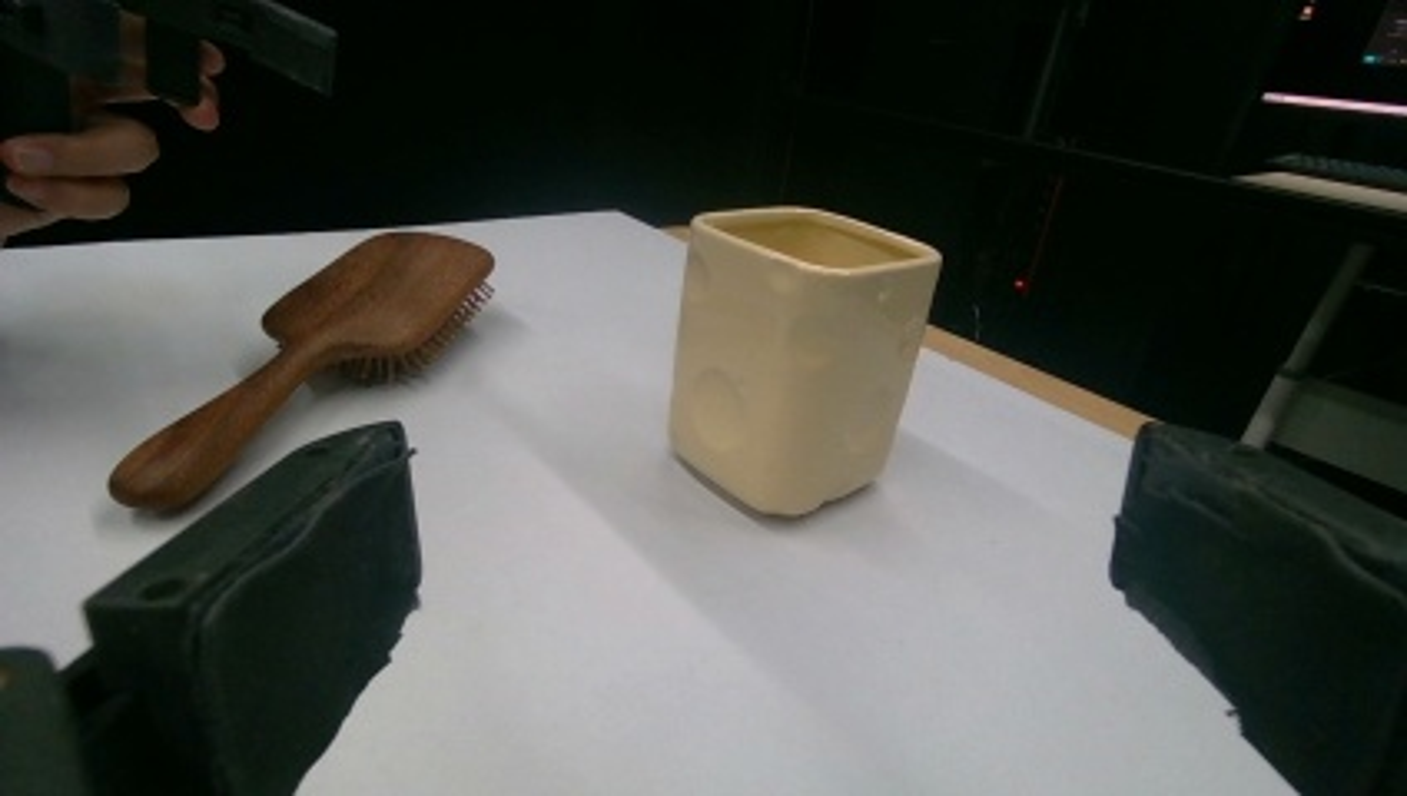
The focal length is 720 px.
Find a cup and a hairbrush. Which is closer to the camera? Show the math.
Cup: pixel (798, 353), depth ≈ 25.8 cm
Hairbrush: pixel (336, 349), depth ≈ 33.1 cm
Depths: 25.8 < 33.1
Closer: cup
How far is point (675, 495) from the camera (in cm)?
31.0
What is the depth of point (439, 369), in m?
0.39
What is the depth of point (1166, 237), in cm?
141.6
